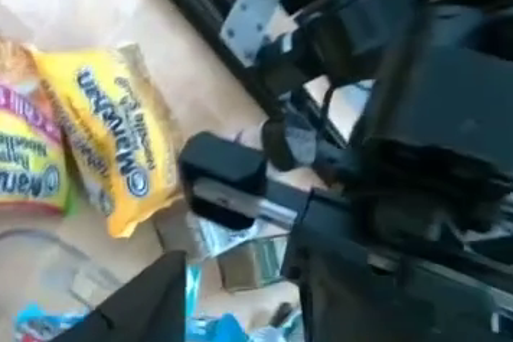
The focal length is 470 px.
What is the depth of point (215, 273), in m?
0.416
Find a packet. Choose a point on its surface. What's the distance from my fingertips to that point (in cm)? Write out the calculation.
Where the fingertips would meet: pixel (245, 264), depth ~ 11.0 cm
Packet: pixel (114, 113), depth ~ 30.4 cm
Forward = object depth - fingertip depth = 30.4 - 11.0 = 19.4 cm
Right of the fingertips ~ -6.7 cm
Down from the fingertips ~ -6.4 cm
Distance = sqrt(forward**2 + right**2 + down**2) = sqrt(19.4**2 + (-6.7)**2 + (-6.4)**2) = 21.5 cm
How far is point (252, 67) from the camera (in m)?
0.503
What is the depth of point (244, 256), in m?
0.402
